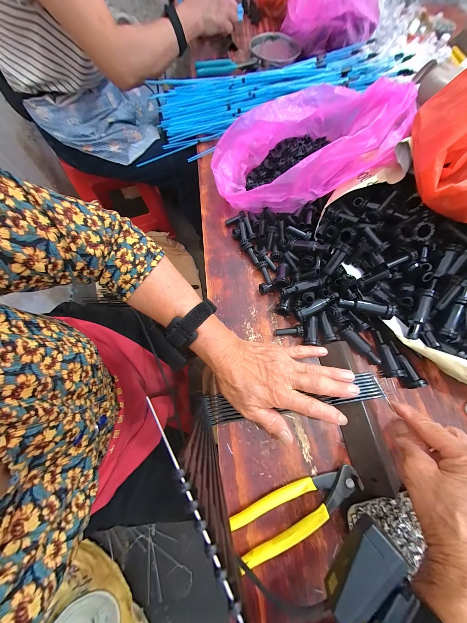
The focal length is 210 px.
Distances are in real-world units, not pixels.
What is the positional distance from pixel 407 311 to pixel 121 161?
0.92 meters

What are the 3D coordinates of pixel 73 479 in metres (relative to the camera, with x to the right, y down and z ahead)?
(-0.161, 0.169, 0.208)

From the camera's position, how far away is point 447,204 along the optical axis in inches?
8.94

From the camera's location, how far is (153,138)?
748mm

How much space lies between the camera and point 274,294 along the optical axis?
0.33m

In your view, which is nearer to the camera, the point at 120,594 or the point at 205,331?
the point at 205,331

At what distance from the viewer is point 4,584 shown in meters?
0.13

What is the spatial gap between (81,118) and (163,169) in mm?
254

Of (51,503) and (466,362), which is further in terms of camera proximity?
(466,362)

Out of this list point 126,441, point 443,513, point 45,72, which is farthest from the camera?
point 45,72

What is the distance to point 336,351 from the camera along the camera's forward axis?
31.2cm

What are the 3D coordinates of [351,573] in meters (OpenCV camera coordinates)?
(0.093, 0.208, 0.164)

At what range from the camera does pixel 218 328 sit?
260 mm

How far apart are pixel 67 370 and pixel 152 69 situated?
2.315 ft

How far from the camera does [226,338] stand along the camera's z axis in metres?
0.26

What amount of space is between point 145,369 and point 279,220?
0.41 metres

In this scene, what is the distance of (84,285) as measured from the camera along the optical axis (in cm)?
110.1

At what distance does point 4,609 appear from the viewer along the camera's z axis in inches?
5.32

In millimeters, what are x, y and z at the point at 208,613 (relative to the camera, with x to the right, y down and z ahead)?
(-82, 998, 683)

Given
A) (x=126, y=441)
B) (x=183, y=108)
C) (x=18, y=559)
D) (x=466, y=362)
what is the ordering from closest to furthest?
1. (x=18, y=559)
2. (x=466, y=362)
3. (x=126, y=441)
4. (x=183, y=108)

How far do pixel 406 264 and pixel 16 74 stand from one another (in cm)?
99.7

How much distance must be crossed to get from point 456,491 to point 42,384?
1.156 ft

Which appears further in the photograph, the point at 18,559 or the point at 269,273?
the point at 269,273
